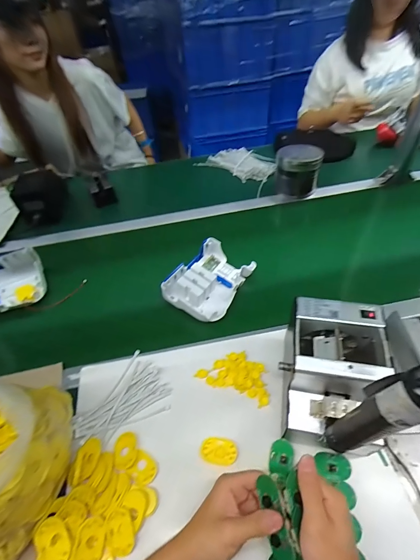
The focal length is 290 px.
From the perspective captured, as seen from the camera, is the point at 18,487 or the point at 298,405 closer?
the point at 18,487

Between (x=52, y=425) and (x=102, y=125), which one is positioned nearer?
(x=52, y=425)

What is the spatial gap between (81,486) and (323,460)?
1.144ft

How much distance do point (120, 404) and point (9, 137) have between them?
1.270 meters

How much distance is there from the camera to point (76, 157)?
1147 mm

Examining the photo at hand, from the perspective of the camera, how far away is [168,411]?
0.494 m

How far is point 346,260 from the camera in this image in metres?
1.108

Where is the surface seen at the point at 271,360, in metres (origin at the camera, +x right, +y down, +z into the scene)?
(0.116, 0.152, 0.548)

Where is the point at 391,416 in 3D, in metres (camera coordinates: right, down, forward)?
(0.162, 0.122, 0.258)

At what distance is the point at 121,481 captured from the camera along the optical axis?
424mm

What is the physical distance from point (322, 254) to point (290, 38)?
1.385 m

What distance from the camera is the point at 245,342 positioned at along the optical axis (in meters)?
0.565

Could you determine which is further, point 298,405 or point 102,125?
point 102,125

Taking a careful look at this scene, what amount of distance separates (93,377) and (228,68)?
6.037 ft

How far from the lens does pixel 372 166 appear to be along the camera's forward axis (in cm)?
106.7

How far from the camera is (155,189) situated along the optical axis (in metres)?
1.273

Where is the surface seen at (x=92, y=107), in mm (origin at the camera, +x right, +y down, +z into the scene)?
(-441, -646, 1086)

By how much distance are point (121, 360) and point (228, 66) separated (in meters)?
1.811

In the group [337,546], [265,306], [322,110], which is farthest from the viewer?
[322,110]

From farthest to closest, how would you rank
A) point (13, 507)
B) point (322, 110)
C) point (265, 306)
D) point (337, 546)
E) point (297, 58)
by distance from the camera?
point (297, 58) > point (322, 110) > point (265, 306) > point (13, 507) > point (337, 546)

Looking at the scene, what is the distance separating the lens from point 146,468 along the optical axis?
442 millimetres

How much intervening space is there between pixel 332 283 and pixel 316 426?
2.684 ft

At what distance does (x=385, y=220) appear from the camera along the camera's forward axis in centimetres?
105.2
